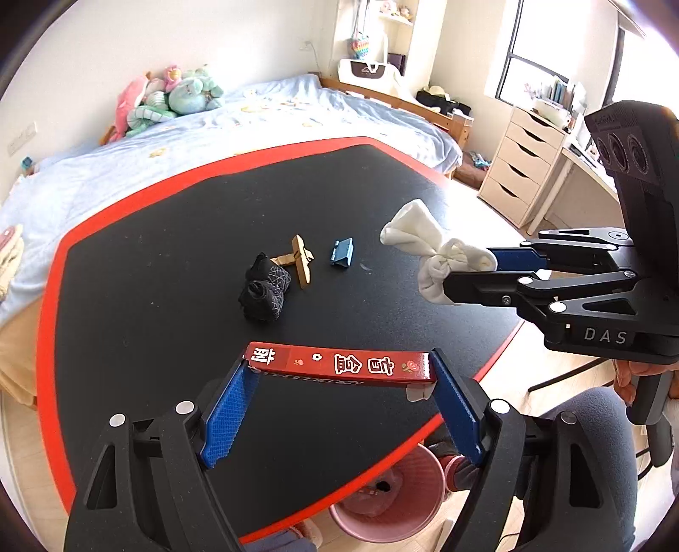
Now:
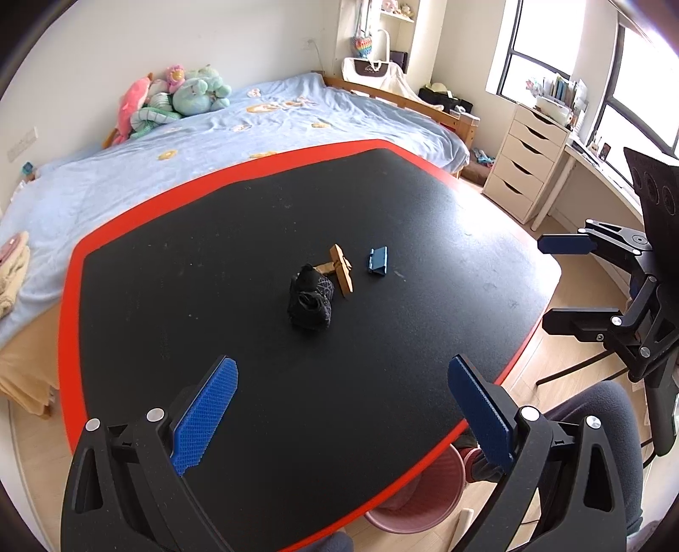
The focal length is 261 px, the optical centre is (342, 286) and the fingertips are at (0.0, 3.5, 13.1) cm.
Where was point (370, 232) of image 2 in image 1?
[341, 226]
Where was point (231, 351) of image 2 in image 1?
[188, 341]
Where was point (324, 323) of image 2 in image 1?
[273, 313]
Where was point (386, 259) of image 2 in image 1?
[351, 251]
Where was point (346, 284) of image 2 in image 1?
[304, 275]
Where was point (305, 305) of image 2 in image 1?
[253, 293]
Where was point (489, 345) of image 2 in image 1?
[462, 344]
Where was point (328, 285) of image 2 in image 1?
[282, 275]
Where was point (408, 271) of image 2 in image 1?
[376, 264]
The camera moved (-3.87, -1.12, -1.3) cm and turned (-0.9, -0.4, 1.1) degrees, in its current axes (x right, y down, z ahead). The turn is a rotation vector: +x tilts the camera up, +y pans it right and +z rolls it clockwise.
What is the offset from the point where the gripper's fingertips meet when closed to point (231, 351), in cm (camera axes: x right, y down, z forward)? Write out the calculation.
Match in image 1: (188, 341)
Lens distortion: too large to triangulate
Estimated depth ≈ 21.5 cm
Right of the camera ≈ -10.0 cm
Down from the camera ≈ 5.8 cm
Offset = (right, down, depth) − fingertips = (-10.0, 5.8, 21.5) − (0.0, 3.5, 13.1) = (-10.0, 2.3, 8.4) cm
Is that point where the fingertips would close? no
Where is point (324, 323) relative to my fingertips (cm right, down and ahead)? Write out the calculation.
Match in image 1: (273, 313)
Lens distortion: small
Without the rotation = (273, 313) rotated by (0.9, 0.4, -1.1) degrees = (276, 310)
Disparity in x = 276 − 324 = -48 px
Pixels from centre = 276 − 342 = -66 px
Depth = (focal length × move right − pixels from centre × move ahead) ÷ disparity = (261 × (-3.87) − (-66) × (-1.3)) ÷ (-48) = (-1010.07 − 85.8) ÷ (-48) = -1095.87 ÷ (-48) = 22.8 cm
Right of the camera = (x − centre x) × depth ÷ focal length = (324 − 342) × 22.8 ÷ 261 = -1.6 cm
Down from the camera = (y − centre y) × depth ÷ focal length = (323 − 286) × 22.8 ÷ 261 = 3.2 cm
Offset = (right, down, depth) − fingertips = (-1.6, 3.2, 22.8) − (0.0, 3.5, 13.1) = (-1.6, -0.3, 9.7) cm
Is that point where the fingertips would close? no
